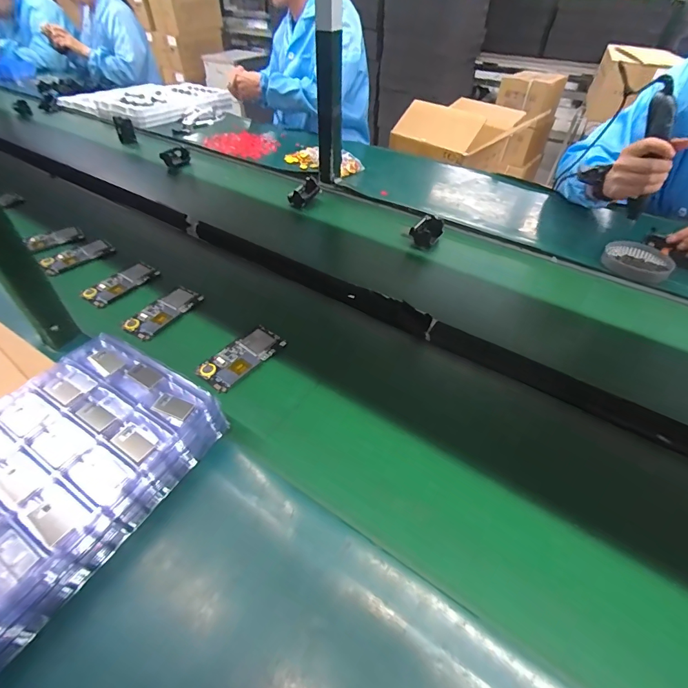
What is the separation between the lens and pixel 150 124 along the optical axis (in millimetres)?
1250

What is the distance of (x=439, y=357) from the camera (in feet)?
2.095

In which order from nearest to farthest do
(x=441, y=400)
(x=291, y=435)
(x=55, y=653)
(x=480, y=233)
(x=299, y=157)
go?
(x=55, y=653), (x=291, y=435), (x=441, y=400), (x=480, y=233), (x=299, y=157)

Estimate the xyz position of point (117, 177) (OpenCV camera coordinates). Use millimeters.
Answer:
(-654, -479, 1104)

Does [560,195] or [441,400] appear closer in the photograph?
[441,400]

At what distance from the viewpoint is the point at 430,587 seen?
348mm

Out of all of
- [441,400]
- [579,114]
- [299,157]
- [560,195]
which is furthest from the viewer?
[579,114]

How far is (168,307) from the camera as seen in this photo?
627mm

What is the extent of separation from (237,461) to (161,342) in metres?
0.273

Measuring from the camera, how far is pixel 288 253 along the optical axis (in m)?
1.106

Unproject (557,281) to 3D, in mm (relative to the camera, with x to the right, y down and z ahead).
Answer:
(404, -119, 723)

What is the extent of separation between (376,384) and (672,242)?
632 mm

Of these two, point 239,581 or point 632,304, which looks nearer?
point 239,581

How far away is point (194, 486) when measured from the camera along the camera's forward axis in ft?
1.376

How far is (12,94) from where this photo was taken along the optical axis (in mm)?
1270

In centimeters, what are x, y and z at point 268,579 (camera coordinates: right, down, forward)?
(-7.2, 22.3, 36.2)

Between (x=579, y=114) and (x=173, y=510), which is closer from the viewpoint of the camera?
(x=173, y=510)

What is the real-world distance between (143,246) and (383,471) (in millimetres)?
664

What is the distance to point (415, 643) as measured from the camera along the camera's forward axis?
0.326m

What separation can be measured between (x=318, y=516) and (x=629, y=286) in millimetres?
692

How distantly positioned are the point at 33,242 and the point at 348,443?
2.519 ft

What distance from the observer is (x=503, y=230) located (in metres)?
0.823

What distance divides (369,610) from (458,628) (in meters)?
0.077
